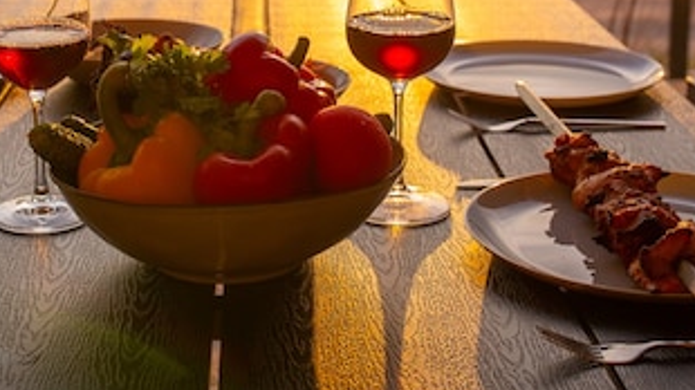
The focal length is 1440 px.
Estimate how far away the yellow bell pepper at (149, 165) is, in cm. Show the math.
Opposite edges: (81, 161), (199, 161)
Actual size: about 9.1 cm
Apparent size = 199 - 81 = 118 px
Depth = focal length * actual size / apparent size = 1440 * 9.1 / 118 = 111.1 cm
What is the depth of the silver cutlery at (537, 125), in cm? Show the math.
Opposite edges: (453, 118), (665, 129)
Actual size: about 25.4 cm
Apparent size = sqrt((665 - 453)^2 + (129 - 118)^2) = 212 px
Depth = focal length * actual size / apparent size = 1440 * 25.4 / 212 = 172.5 cm
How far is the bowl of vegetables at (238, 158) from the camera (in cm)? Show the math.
Opposite edges: (30, 149), (403, 149)
Actual size: about 28.8 cm
Apparent size = 403 - 30 = 373 px
Depth = focal length * actual size / apparent size = 1440 * 28.8 / 373 = 111.2 cm
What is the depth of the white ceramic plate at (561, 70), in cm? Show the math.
Opposite edges: (436, 67), (661, 80)
Actual size: about 30.5 cm
Apparent size = sqrt((661 - 436)^2 + (80 - 67)^2) = 225 px
Depth = focal length * actual size / apparent size = 1440 * 30.5 / 225 = 195.2 cm
